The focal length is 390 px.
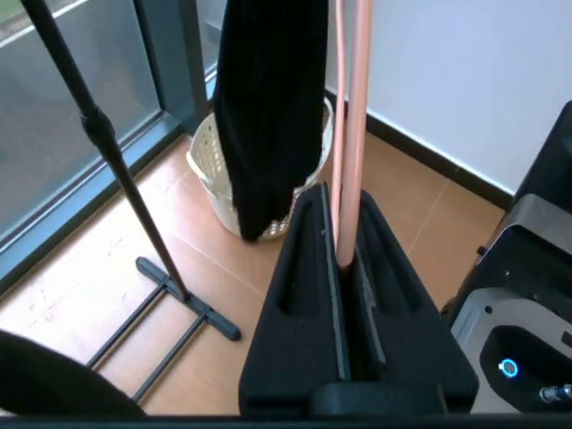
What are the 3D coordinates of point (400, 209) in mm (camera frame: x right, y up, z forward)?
(410, 21, 1365)

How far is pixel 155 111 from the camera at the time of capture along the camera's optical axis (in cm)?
138.4

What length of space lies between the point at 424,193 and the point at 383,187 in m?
0.16

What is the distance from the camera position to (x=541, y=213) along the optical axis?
0.41m

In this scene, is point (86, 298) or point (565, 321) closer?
point (565, 321)

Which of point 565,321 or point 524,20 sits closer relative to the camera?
point 565,321

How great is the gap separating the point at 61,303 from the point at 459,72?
1.33 m

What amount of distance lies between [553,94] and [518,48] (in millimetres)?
170

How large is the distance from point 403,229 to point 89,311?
1008mm

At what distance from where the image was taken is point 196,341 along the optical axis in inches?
43.34

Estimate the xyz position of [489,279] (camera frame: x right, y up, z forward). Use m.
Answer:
(0.220, -0.070, 0.408)

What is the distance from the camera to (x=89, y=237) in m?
1.21

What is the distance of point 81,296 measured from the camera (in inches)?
44.33

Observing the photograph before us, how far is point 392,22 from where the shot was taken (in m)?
1.12

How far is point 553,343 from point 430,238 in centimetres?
99.6

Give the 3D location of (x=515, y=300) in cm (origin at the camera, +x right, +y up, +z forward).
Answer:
(23.3, -8.8, 38.0)

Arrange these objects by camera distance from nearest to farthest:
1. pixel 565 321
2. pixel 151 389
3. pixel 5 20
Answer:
pixel 565 321, pixel 5 20, pixel 151 389

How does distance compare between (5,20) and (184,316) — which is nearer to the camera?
(5,20)

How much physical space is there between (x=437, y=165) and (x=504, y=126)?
29.3 centimetres

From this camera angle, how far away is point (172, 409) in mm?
1021

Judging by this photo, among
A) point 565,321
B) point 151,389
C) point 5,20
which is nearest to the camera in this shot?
point 565,321

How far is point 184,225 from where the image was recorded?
1270 millimetres

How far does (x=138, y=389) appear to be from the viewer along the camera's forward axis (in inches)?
40.61
